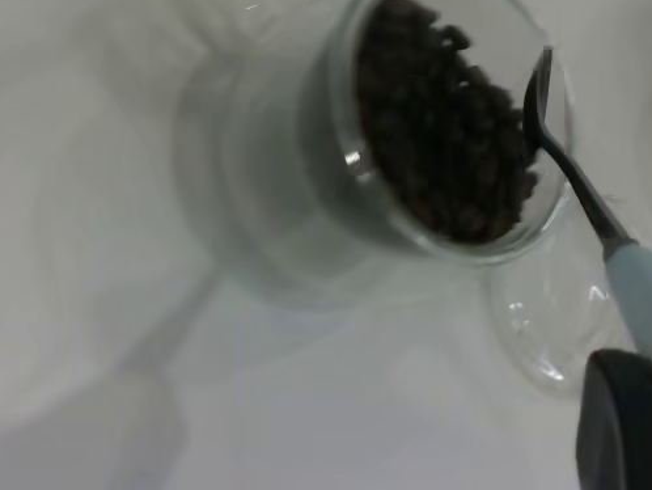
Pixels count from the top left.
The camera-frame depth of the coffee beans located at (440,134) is 22.5cm.
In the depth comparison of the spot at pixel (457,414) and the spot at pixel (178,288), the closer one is the spot at pixel (178,288).
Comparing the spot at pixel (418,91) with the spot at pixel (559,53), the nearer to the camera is the spot at pixel (418,91).
